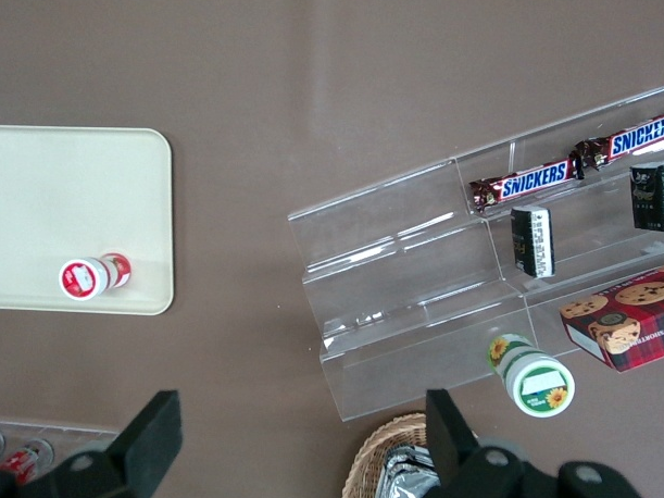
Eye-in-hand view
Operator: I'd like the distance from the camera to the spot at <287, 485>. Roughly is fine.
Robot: 65 centimeters
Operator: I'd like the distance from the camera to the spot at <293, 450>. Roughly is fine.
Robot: 64 centimeters
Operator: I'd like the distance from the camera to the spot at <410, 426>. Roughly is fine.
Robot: 59 centimeters
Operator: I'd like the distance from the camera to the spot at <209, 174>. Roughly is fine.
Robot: 59 centimeters
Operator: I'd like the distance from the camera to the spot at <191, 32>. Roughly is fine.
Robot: 57 centimeters
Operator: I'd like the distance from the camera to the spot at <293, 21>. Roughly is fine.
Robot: 56 centimeters
